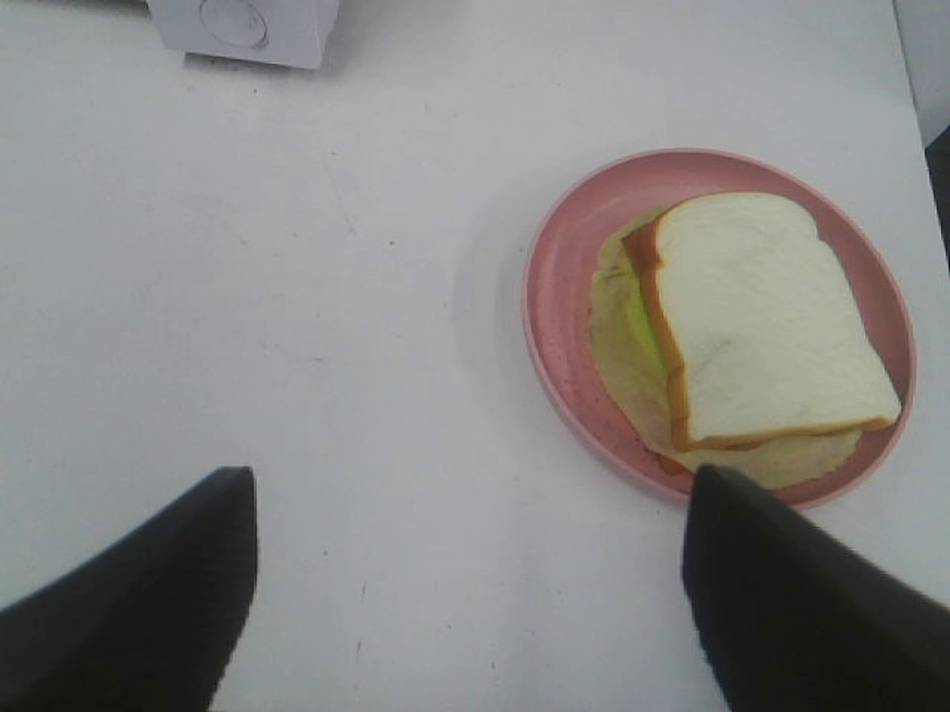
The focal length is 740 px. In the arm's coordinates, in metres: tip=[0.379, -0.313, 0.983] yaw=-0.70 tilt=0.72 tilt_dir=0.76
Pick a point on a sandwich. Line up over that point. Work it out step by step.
Sandwich: pixel (763, 319)
Going straight down, the gripper lands at: (412, 572)
Gap right in the picture ≈ 0.167 m
Gap up in the picture ≈ 0.117 m
Picture right, in the arm's axes = (cos(yaw), sin(yaw)) = (cos(-0.70), sin(-0.70)) = (0.765, -0.644)
Picture up, in the arm's axes = (-sin(yaw), cos(yaw)) = (0.644, 0.765)
Move = gap right × picture right + gap up × picture up = 0.167 × (0.765, -0.644) + 0.117 × (0.644, 0.765) = (0.203, -0.018) m
Target = tip + move = (0.379, -0.313) + (0.203, -0.018) = (0.582, -0.331) m
Distance to move = √(0.203² + (-0.018)²) = 0.204 m
Lined up to begin with (within 0.02 m)? 0.204 ≥ 0.02, so no
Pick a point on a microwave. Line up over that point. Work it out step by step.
Microwave: pixel (245, 27)
Going straight down, the gripper lands at: (412, 572)
Gap right in the picture ≈ -0.102 m
Gap up in the picture ≈ 0.290 m
Picture right, in the arm's axes = (cos(yaw), sin(yaw)) = (cos(-0.70), sin(-0.70)) = (0.765, -0.644)
Picture up, in the arm's axes = (-sin(yaw), cos(yaw)) = (0.644, 0.765)
Move = gap right × picture right + gap up × picture up = -0.102 × (0.765, -0.644) + 0.290 × (0.644, 0.765) = (0.109, 0.288) m
Target = tip + move = (0.379, -0.313) + (0.109, 0.288) = (0.488, -0.025) m
Distance to move = √(0.109² + 0.288²) = 0.308 m
Lined up to begin with (within 0.02 m)? 0.308 ≥ 0.02, so no
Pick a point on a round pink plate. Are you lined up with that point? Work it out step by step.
Round pink plate: pixel (557, 303)
Going straight down, the gripper lands at: (412, 572)
Gap right in the picture ≈ 0.074 m
Gap up in the picture ≈ 0.139 m
Picture right, in the arm's axes = (cos(yaw), sin(yaw)) = (cos(-0.70), sin(-0.70)) = (0.765, -0.644)
Picture up, in the arm's axes = (-sin(yaw), cos(yaw)) = (0.644, 0.765)
Move = gap right × picture right + gap up × picture up = 0.074 × (0.765, -0.644) + 0.139 × (0.644, 0.765) = (0.146, 0.059) m
Target = tip + move = (0.379, -0.313) + (0.146, 0.059) = (0.525, -0.254) m
Distance to move = √(0.146² + 0.059²) = 0.157 m
Lined up (within 0.02 m)? 0.157 ≥ 0.02, so no
